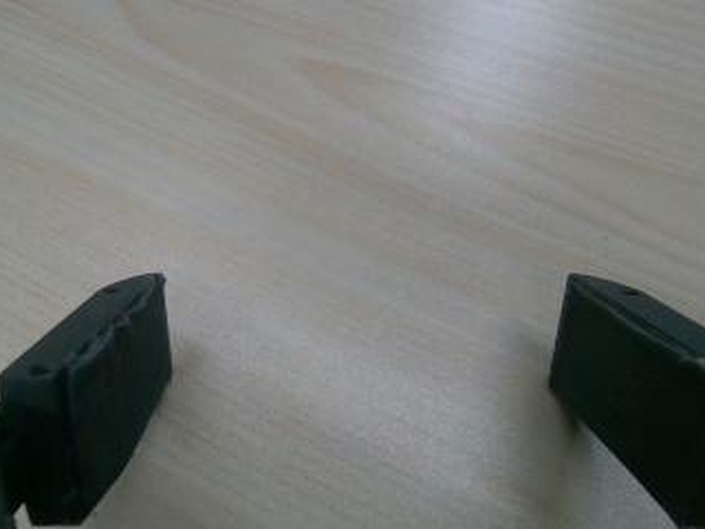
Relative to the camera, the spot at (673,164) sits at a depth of 14.0 centimetres.
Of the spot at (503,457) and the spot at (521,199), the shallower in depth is the spot at (503,457).
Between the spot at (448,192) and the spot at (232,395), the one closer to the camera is the spot at (232,395).
